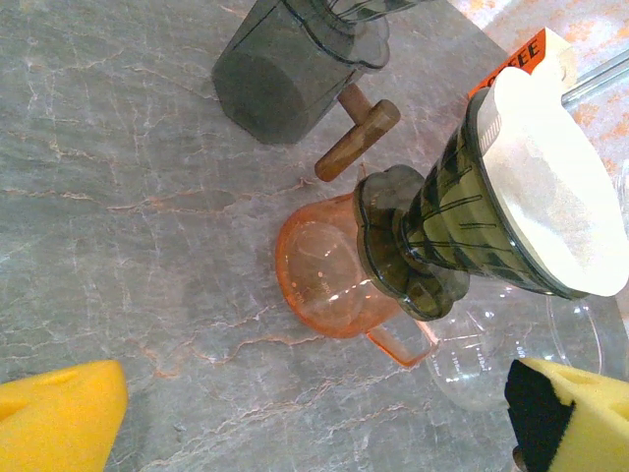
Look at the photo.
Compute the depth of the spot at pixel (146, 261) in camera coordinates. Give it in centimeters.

It's about 22.7 centimeters away.

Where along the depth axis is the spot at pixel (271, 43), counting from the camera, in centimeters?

The camera is 24.4 centimeters from the spot at pixel (271, 43).

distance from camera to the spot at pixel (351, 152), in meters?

Depth: 0.285 meters.

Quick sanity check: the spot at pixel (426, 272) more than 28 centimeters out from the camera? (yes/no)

no

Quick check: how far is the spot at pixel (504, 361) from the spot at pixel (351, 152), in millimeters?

290 millimeters

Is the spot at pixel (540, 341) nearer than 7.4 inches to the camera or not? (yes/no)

no

